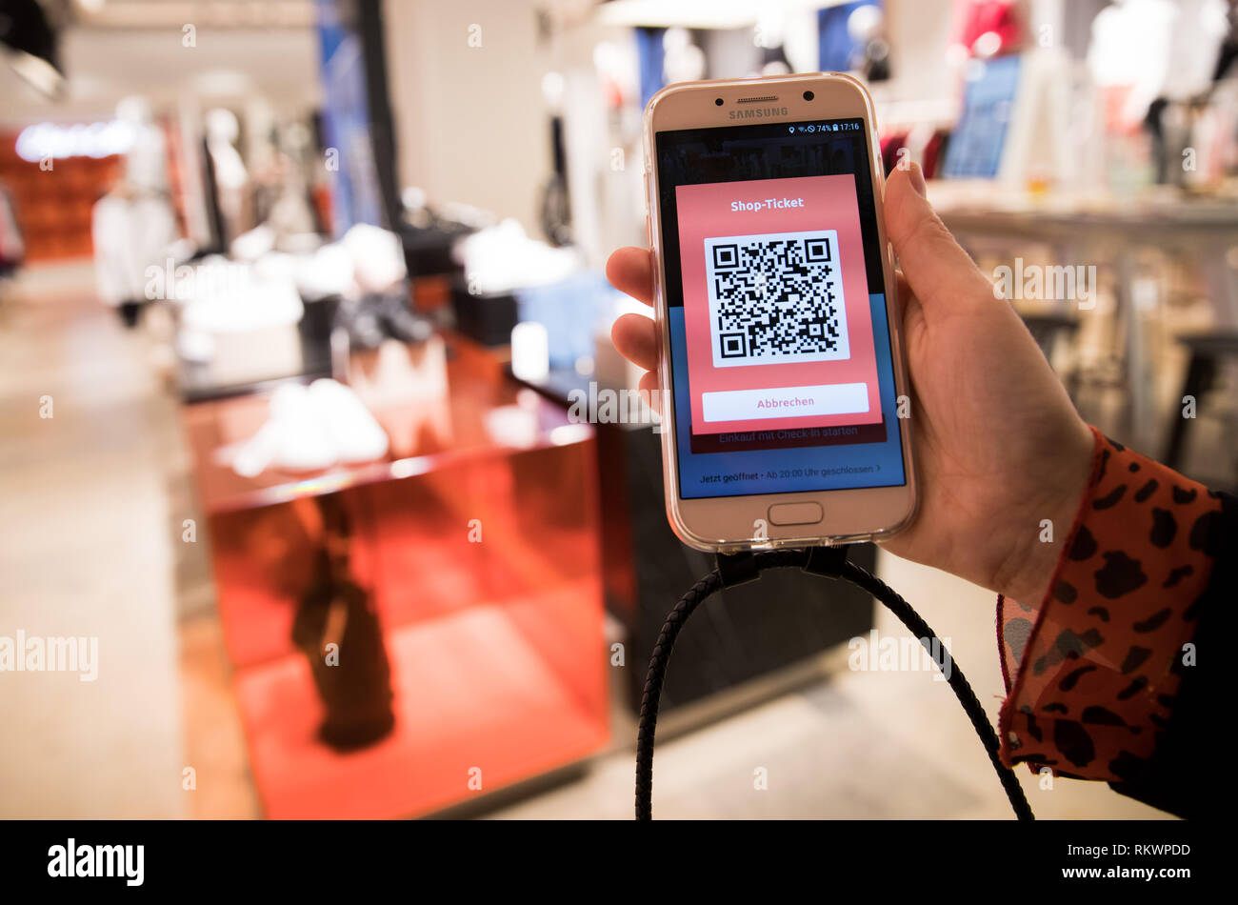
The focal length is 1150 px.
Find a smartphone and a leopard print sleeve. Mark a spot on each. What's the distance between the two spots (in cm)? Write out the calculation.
Smartphone: pixel (778, 314), depth ~ 36.5 cm
Leopard print sleeve: pixel (1113, 625), depth ~ 34.1 cm
Difference in the image plane ~ 13.5 cm
Depth difference = 36.5 - 34.1 = 2.4 cm
Total distance = sqrt(difference in the image plane**2 + depth difference**2) = sqrt(13.5**2 + 2.4**2) = 13.7 cm
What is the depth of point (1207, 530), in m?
0.340
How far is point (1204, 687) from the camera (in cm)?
33.1
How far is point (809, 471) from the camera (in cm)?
36.2
